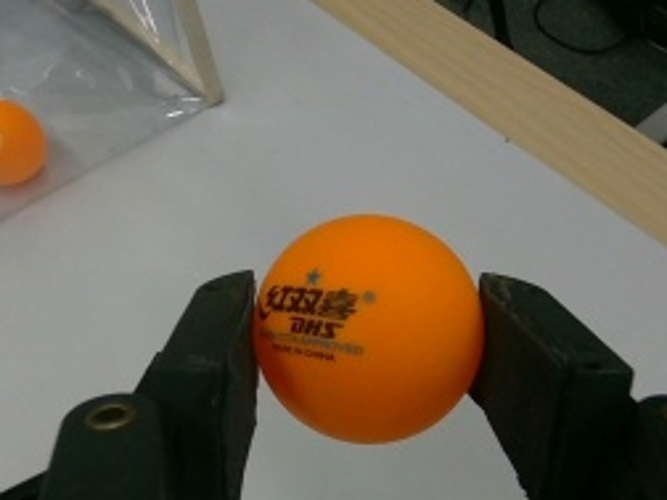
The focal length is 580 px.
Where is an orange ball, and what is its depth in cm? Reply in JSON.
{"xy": [369, 318], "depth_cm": 8.3}
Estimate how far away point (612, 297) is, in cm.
27.6
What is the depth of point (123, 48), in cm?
34.7
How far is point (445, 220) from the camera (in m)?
0.294
